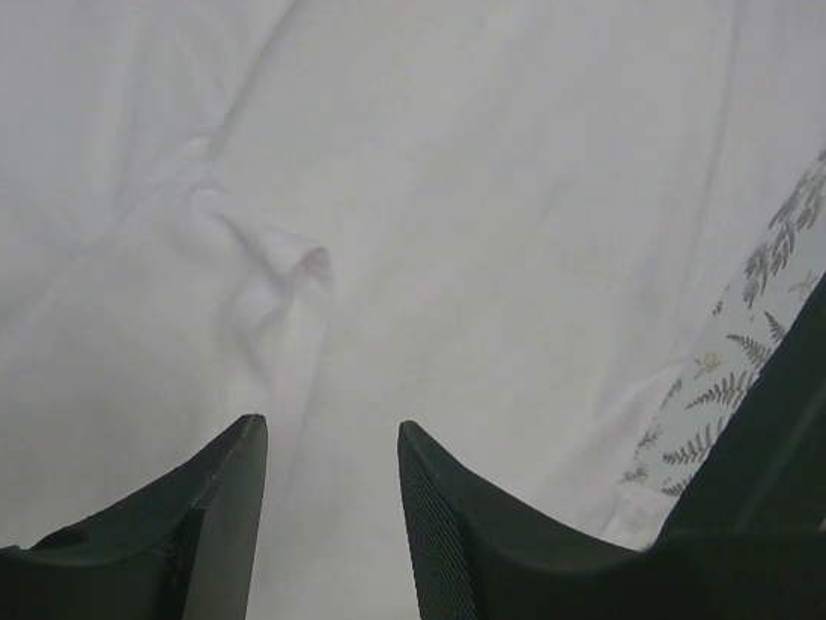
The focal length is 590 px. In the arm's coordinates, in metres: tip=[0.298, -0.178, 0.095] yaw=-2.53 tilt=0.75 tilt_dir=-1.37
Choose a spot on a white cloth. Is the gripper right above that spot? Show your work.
White cloth: pixel (122, 187)
Spot straight below the gripper: (254, 366)
Offset right in the image: about -0.043 m
Offset up in the image: about 0.064 m
Image right, in the arm's axes = (cos(yaw), sin(yaw)) = (cos(-2.53), sin(-2.53)) = (-0.819, -0.574)
Image up, in the arm's axes = (-sin(yaw), cos(yaw)) = (0.574, -0.819)
Move = offset right * image right + offset up * image up = -0.043 * (-0.819, -0.574) + 0.064 * (0.574, -0.819) = (0.072, -0.028) m
New position = tip + move = (0.298, -0.178) + (0.072, -0.028) = (0.370, -0.206) m
Distance to move = sqrt(0.072^2 + (-0.028)^2) = 0.077 m
Lined up (within 0.02 m)? 0.077 >= 0.02, so no
